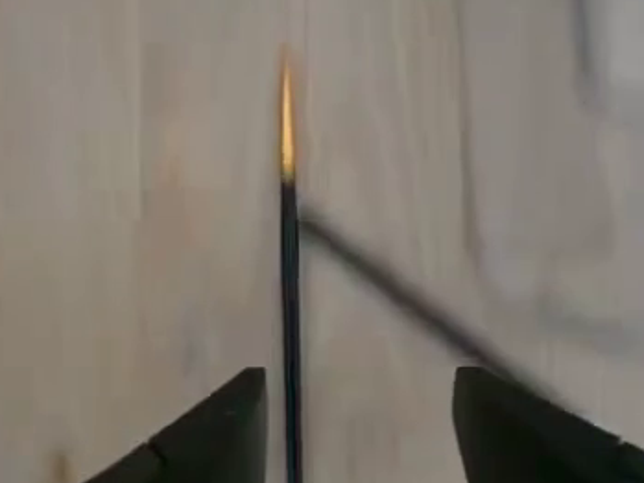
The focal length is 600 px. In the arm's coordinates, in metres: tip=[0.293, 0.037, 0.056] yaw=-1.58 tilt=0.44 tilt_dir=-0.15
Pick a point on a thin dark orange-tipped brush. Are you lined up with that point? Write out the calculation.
Thin dark orange-tipped brush: at (290, 286)
Spot straight below the gripper: (330, 367)
Error right in the picture ≈ -0.010 m
Error up in the picture ≈ 0.022 m
Picture right, in the arm's axes = (cos(yaw), sin(yaw)) = (cos(-1.58), sin(-1.58)) = (-0.009, -1.000)
Picture up, in the arm's axes = (-sin(yaw), cos(yaw)) = (1.000, -0.009)
Move = error right × picture right + error up × picture up = -0.010 × (-0.009, -1.000) + 0.022 × (1.000, -0.009) = (0.022, 0.010) m
New position = tip + move = (0.293, 0.037) + (0.022, 0.010) = (0.315, 0.047) m
Distance to move = √(0.022² + 0.010²) = 0.024 m
Lined up (within 0.02 m)? 0.024 ≥ 0.02, so no
